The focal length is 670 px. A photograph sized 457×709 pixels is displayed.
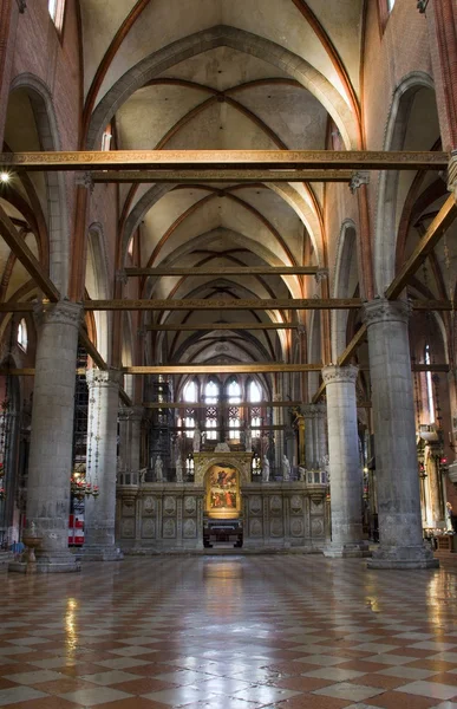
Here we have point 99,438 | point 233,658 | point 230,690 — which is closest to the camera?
point 230,690

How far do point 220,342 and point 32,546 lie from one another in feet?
155

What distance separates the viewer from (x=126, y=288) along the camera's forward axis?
30109mm

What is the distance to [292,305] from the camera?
794 inches

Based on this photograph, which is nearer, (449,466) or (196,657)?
(196,657)

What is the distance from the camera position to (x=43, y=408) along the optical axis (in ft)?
55.4

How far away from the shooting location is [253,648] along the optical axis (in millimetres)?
5621

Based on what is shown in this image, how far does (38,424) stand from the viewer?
55.1 feet

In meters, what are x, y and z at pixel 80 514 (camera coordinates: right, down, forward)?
(-8.80, 9.54, 39.81)

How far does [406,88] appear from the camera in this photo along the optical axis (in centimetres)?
1594

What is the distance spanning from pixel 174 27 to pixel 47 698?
2198 cm

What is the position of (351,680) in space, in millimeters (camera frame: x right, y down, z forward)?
(798, 2113, 4336)

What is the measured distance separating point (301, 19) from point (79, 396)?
26178mm

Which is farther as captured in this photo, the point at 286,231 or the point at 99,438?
the point at 286,231

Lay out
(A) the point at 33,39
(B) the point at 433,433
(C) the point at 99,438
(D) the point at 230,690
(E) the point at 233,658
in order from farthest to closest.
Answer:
(B) the point at 433,433 → (C) the point at 99,438 → (A) the point at 33,39 → (E) the point at 233,658 → (D) the point at 230,690

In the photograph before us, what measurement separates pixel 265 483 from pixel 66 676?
27.2 metres

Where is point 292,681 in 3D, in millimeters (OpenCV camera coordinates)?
(415, 2126, 4348)

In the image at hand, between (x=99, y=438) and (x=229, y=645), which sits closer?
(x=229, y=645)

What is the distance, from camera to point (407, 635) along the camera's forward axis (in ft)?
20.3

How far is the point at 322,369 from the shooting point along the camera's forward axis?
82.9 ft

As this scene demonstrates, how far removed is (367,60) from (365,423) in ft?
95.2

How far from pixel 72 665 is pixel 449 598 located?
635cm

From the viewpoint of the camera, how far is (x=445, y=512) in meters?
30.4
